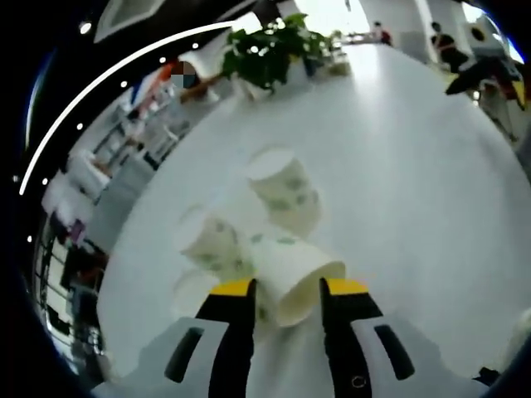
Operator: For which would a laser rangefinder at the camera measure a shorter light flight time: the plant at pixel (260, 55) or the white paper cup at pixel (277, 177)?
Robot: The white paper cup
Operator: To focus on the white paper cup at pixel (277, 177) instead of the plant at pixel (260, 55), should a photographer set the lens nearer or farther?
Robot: Nearer
